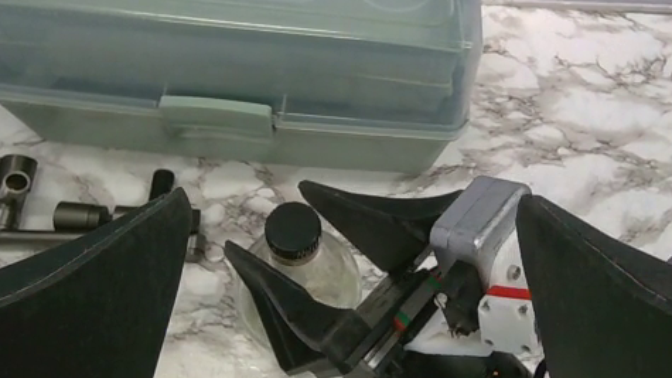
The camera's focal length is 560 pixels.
Prompt: What sign is the translucent grey-green toolbox at (152,2)'s horizontal offset from centre if leftward counts as positive, positive or negative?
Response: positive

Prompt: If you convert top-origin pixel y to y-up coordinates using y' = height - y, which has the smaller y', the bare marble or the black cap at (293,230)?
Response: the black cap

Prompt: With x growing to the right, is centre_x minus the bare marble's x less than zero?
Response: yes

Prompt: Suppose a hand passes sideways just in front of the lens, blocking the bare marble later than the black cap at (293,230). From which side, left or right, did it enter?
Response: left

Prompt: With a depth crop keeping only points closer than some threshold, which of the black cap at (293,230) or the bare marble could be kept while the other is removed?
Response: the black cap

